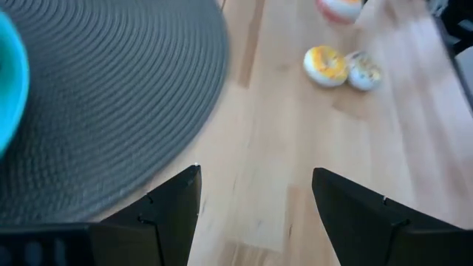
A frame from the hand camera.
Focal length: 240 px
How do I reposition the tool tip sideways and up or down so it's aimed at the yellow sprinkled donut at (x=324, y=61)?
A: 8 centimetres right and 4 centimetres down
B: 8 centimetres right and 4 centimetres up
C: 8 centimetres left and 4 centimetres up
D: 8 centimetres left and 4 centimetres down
B
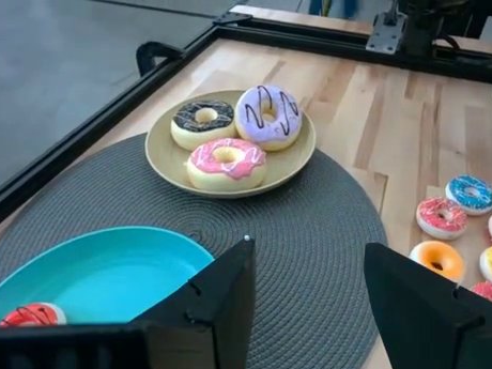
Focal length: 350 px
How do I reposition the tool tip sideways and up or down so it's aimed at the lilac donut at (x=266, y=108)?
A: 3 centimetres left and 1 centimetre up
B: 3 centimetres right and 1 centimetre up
A
